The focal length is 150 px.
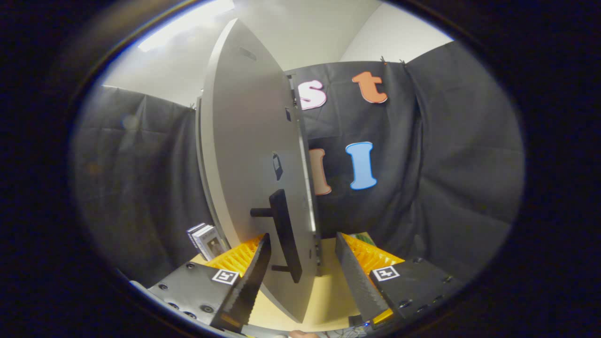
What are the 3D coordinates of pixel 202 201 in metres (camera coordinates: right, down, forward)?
(-0.803, 0.238, 0.999)

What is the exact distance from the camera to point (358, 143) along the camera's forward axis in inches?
34.63

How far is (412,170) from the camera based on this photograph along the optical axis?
794 millimetres

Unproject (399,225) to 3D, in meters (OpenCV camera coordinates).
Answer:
(0.657, 0.397, 0.871)

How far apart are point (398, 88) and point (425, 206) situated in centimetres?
88.1

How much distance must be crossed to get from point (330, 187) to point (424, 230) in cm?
74.0

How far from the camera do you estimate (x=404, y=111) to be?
719 mm

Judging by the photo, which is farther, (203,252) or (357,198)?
(357,198)

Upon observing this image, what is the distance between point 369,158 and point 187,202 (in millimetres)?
1309

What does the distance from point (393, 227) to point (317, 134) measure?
89.2 cm

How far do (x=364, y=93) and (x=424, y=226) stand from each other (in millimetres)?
1054

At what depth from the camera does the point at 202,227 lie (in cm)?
70.8

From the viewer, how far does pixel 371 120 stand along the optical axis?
826 millimetres

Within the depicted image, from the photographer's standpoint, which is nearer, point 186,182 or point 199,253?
point 199,253

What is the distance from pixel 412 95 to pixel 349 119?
0.491 metres

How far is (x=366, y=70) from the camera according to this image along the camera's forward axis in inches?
29.26

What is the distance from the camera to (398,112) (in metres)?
0.742

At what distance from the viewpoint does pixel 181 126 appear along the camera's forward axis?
859mm

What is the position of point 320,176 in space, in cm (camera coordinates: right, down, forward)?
(10.3, 1.2, 97.4)

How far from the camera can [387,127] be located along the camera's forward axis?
2.634 ft
